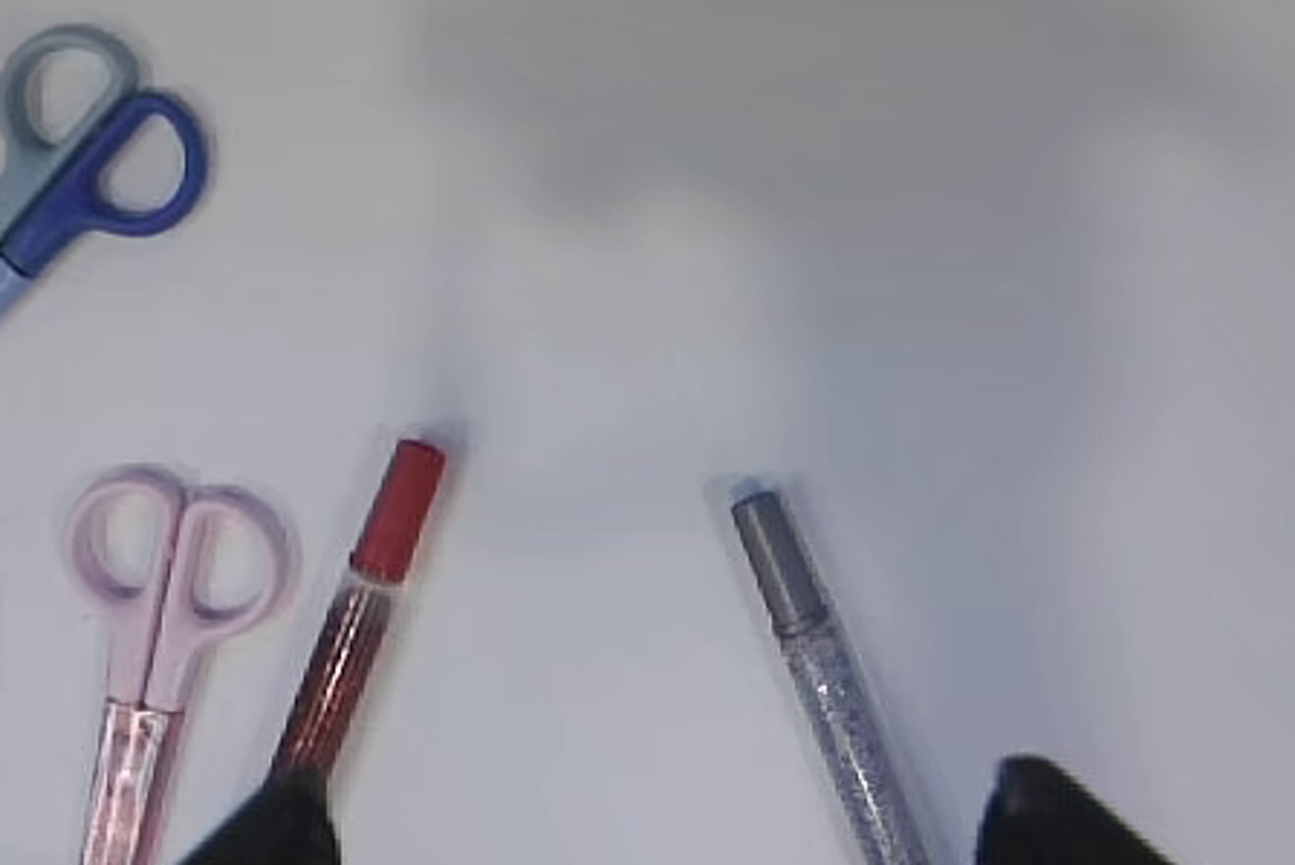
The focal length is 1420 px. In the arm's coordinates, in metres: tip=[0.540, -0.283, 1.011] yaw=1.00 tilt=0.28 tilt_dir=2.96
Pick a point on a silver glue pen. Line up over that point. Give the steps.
Silver glue pen: at (813, 646)
Spot straight below the gripper: (731, 461)
Offset right in the image ≈ 0.020 m
Offset up in the image ≈ -0.041 m
Image right, in the arm's axes = (cos(yaw), sin(yaw)) = (cos(1.00), sin(1.00)) = (0.540, 0.841)
Image up, in the arm's axes = (-sin(yaw), cos(yaw)) = (-0.841, 0.540)
Move = offset right * image right + offset up * image up = 0.020 * (0.540, 0.841) + (-0.041) * (-0.841, 0.540) = (0.045, -0.005) m
New position = tip + move = (0.540, -0.283) + (0.045, -0.005) = (0.585, -0.288) m
Distance to move = sqrt(0.045^2 + (-0.005)^2) = 0.045 m
Lined up already (within 0.02 m)? 0.045 >= 0.02, so no
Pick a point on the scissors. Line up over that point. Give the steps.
Scissors: at (50, 198)
Spot straight below the gripper: (731, 461)
Offset right in the image ≈ -0.159 m
Offset up in the image ≈ 0.061 m
Image right, in the arm's axes = (cos(yaw), sin(yaw)) = (cos(1.00), sin(1.00)) = (0.540, 0.841)
Image up, in the arm's axes = (-sin(yaw), cos(yaw)) = (-0.841, 0.540)
Move = offset right * image right + offset up * image up = -0.159 * (0.540, 0.841) + 0.061 * (-0.841, 0.540) = (-0.137, -0.101) m
New position = tip + move = (0.540, -0.283) + (-0.137, -0.101) = (0.403, -0.384) m
Distance to move = sqrt((-0.137)^2 + (-0.101)^2) = 0.170 m
Lined up already (within 0.02 m)? 0.170 >= 0.02, so no
